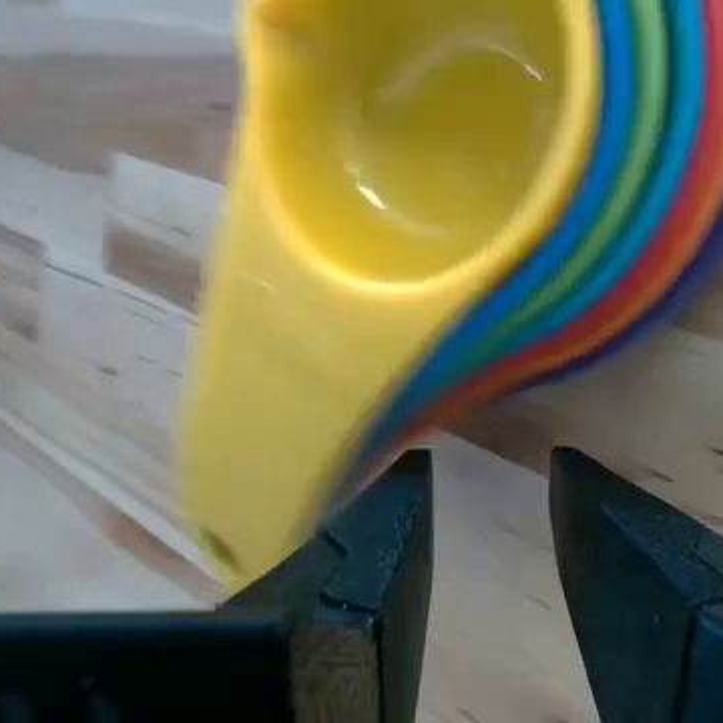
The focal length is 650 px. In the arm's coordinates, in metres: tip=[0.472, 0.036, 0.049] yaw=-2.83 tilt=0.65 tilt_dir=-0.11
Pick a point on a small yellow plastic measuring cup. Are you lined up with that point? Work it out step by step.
Small yellow plastic measuring cup: at (416, 129)
Going straight down, the gripper lands at: (607, 424)
Gap right in the picture ≈ -0.013 m
Gap up in the picture ≈ 0.056 m
Picture right, in the arm's axes = (cos(yaw), sin(yaw)) = (cos(-2.83), sin(-2.83)) = (-0.952, -0.307)
Picture up, in the arm's axes = (-sin(yaw), cos(yaw)) = (0.307, -0.952)
Move = gap right × picture right + gap up × picture up = -0.013 × (-0.952, -0.307) + 0.056 × (0.307, -0.952) = (0.030, -0.049) m
New position = tip + move = (0.472, 0.036) + (0.030, -0.049) = (0.502, -0.013) m
Distance to move = √(0.030² + (-0.049)²) = 0.057 m
Lined up (within 0.02 m)? 0.057 ≥ 0.02, so no
